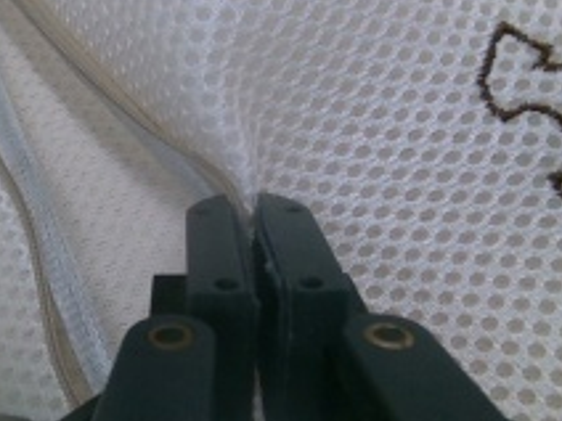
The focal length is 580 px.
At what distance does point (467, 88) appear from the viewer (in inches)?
4.65

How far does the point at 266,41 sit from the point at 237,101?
0.013 meters

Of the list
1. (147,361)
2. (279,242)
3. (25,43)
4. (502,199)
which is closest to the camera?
(147,361)

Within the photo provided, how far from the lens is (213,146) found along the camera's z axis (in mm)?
113

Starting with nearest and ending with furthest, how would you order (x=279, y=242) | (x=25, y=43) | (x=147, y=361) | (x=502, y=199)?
(x=147, y=361), (x=279, y=242), (x=502, y=199), (x=25, y=43)

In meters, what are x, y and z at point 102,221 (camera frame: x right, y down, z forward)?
(-0.036, 0.002, 0.113)

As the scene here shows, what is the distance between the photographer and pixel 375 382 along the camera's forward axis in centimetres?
6.3

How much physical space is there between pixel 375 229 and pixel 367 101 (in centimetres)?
2.7

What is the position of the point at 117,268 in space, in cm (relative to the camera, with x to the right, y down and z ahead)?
(-3.2, 1.1, 10.8)

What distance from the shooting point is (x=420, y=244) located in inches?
4.16

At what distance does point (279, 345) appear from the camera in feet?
0.254

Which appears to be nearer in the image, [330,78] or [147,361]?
[147,361]

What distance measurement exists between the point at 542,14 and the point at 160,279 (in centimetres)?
8.9

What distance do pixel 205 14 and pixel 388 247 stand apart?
0.055 meters

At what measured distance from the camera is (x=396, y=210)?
11.0 centimetres

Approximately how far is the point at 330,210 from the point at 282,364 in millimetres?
41

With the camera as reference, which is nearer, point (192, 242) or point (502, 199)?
point (192, 242)

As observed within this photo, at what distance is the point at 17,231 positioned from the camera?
0.352 feet

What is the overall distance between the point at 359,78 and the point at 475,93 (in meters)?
0.022

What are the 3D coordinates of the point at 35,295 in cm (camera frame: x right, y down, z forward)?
(-4.6, 1.6, 10.2)

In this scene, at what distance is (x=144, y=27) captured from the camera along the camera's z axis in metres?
0.115

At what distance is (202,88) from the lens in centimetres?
11.1
